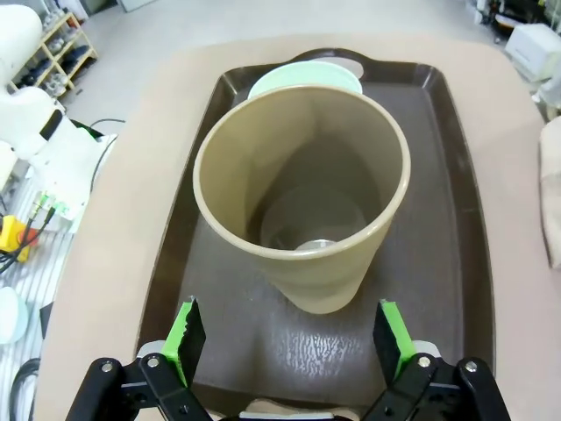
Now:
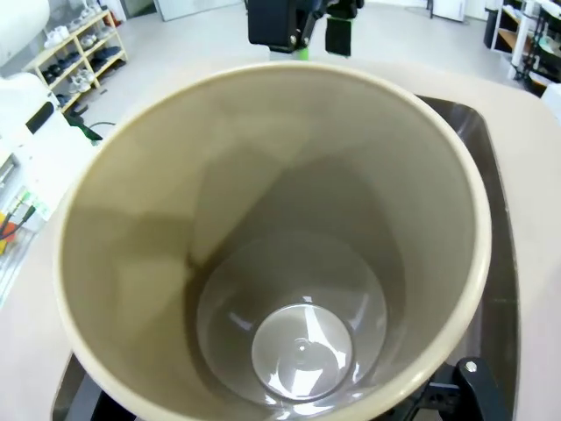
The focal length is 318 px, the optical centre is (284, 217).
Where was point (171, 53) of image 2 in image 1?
[140, 43]
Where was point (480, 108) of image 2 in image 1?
[439, 65]
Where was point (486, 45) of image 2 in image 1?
out of view
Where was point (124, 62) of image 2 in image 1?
[95, 59]
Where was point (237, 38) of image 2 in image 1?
[203, 17]
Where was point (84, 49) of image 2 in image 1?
[54, 54]
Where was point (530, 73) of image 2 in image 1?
[496, 16]
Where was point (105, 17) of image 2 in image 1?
[69, 20]
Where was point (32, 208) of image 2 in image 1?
[52, 209]
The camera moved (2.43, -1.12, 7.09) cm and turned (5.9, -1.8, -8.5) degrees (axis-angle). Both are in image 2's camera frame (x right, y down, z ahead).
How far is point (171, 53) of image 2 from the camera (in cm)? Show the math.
Same point in image 1: (140, 43)
Lens distortion: too large to triangulate
Estimated depth ≈ 249.8 cm
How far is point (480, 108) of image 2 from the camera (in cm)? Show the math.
Same point in image 1: (439, 65)
Lens distortion: too large to triangulate
Estimated depth ≈ 31.9 cm
